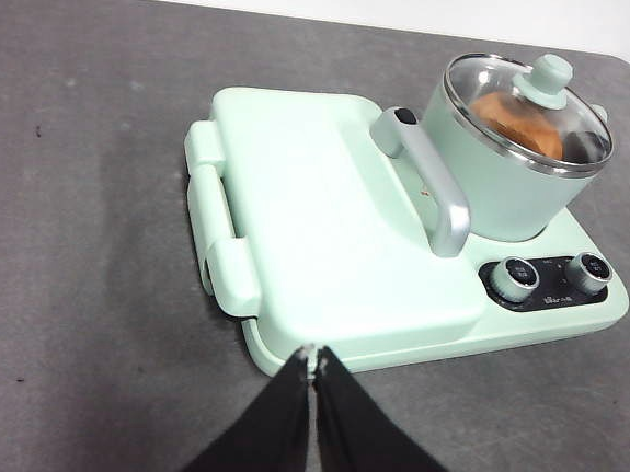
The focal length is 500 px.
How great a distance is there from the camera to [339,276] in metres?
0.328

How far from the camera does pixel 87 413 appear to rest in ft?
1.036

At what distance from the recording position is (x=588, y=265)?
1.421 ft

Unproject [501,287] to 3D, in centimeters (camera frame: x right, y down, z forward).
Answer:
(14.5, 4.0, 38.8)

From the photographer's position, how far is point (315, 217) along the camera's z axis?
358 mm

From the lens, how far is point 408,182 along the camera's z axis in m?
0.408

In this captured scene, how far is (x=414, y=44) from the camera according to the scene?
79.6 centimetres

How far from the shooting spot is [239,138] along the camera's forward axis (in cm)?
39.3

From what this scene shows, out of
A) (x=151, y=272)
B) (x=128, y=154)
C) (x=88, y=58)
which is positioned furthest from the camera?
(x=88, y=58)

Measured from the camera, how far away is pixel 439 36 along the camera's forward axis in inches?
33.09

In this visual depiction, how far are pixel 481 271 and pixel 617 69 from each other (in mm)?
797

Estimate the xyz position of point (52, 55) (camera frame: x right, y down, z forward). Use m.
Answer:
(-0.279, -0.192, 0.534)

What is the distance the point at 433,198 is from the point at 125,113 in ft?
1.073

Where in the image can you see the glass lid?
(529,112)

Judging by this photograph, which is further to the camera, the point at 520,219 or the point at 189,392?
the point at 520,219

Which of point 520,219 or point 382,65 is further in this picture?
point 382,65

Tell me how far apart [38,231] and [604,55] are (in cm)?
106.2

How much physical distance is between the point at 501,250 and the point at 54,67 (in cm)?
48.2
